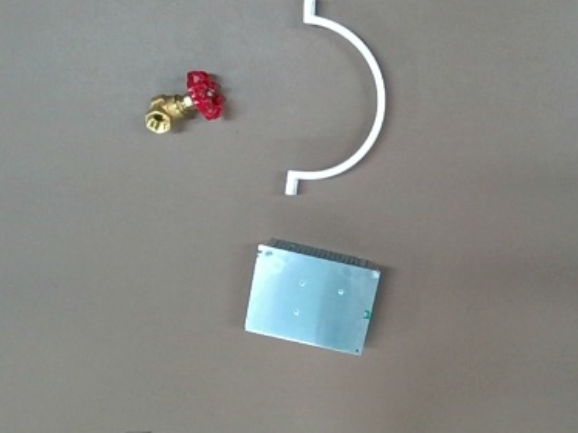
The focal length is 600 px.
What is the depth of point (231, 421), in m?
0.717
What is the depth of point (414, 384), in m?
0.697
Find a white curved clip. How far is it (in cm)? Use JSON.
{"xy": [309, 16], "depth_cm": 58.9}
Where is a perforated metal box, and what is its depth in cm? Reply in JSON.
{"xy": [312, 294], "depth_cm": 63.5}
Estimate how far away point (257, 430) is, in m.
0.719
